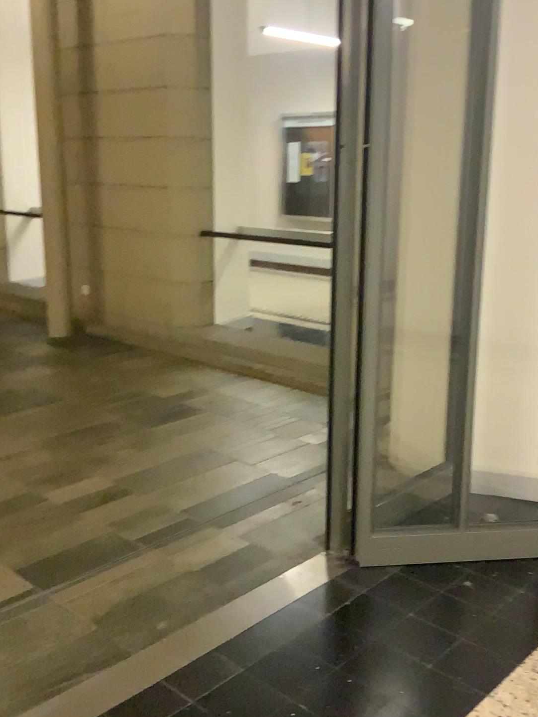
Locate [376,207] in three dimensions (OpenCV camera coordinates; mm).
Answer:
(370, -521, 2708)

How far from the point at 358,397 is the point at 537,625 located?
963 mm

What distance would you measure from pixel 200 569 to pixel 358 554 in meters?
0.59

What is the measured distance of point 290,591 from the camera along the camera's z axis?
9.35 feet

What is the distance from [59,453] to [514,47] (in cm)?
290

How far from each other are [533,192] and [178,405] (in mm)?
2535

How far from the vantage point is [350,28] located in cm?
257

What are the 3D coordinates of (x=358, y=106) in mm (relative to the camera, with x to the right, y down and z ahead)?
(295, -838, 2606)

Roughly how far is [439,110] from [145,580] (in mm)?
2350

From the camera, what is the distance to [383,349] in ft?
9.30

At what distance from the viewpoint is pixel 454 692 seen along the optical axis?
2.32 metres

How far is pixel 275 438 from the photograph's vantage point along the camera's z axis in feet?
14.5

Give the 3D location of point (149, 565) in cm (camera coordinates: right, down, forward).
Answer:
(-45, 78, 304)

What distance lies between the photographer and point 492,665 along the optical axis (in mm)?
2437

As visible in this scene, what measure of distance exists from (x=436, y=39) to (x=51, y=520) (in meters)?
2.66

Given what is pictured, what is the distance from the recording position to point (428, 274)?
3.66 m

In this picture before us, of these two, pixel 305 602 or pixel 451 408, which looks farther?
pixel 451 408

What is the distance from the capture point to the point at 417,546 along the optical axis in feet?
9.91

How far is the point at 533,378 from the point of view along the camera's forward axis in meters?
3.54

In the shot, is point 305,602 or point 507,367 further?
point 507,367
